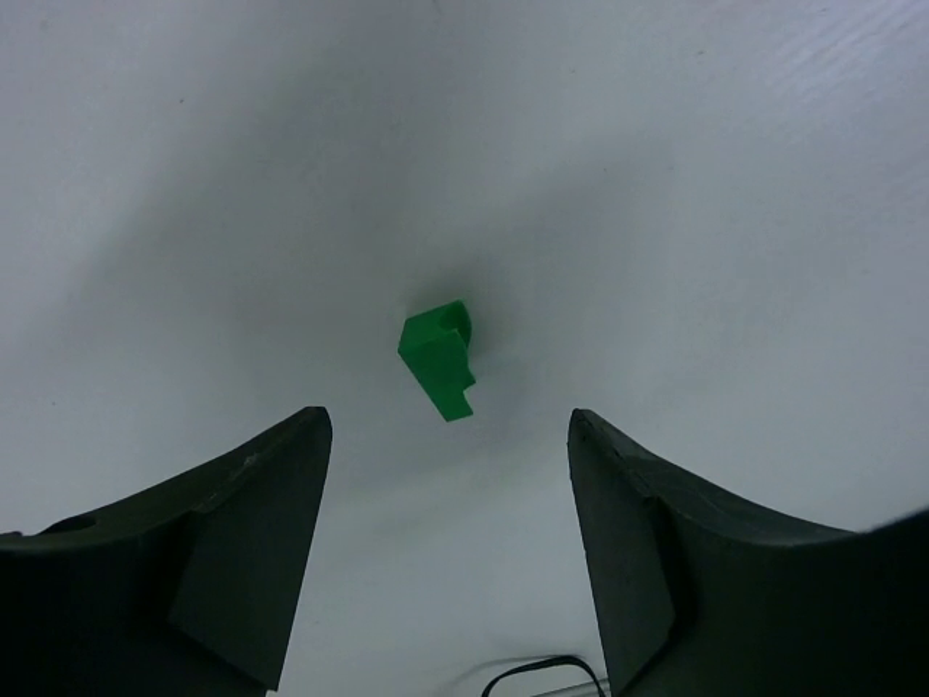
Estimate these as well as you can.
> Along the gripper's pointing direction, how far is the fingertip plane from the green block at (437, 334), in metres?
About 0.025 m, forward only.
